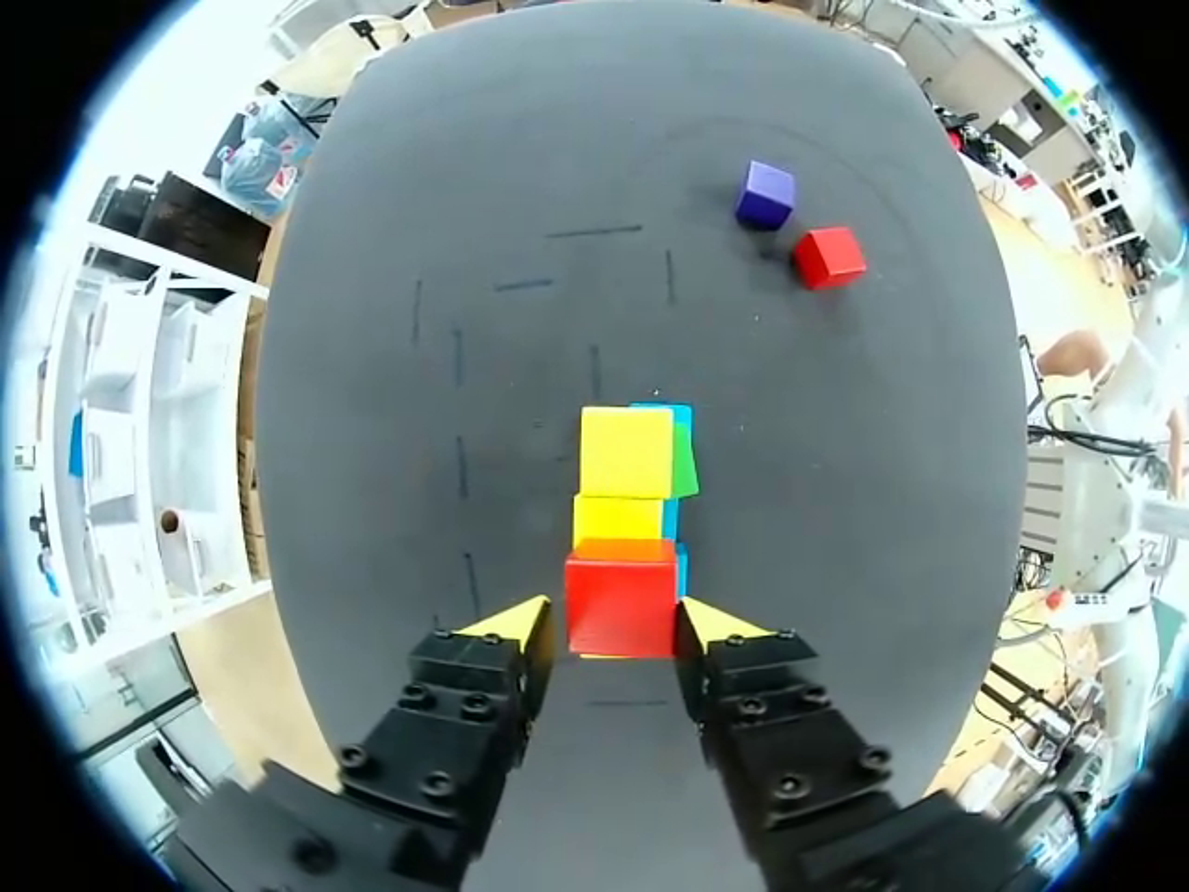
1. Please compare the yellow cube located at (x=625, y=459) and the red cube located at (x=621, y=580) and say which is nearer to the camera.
From the camera's viewpoint, the closer of the yellow cube located at (x=625, y=459) and the red cube located at (x=621, y=580) is the red cube.
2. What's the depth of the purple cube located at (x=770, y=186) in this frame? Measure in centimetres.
Measured from the camera, the purple cube located at (x=770, y=186) is 17.9 centimeters away.
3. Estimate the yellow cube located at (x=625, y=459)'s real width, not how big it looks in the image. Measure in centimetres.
The yellow cube located at (x=625, y=459) has a width of 3.0 centimeters.
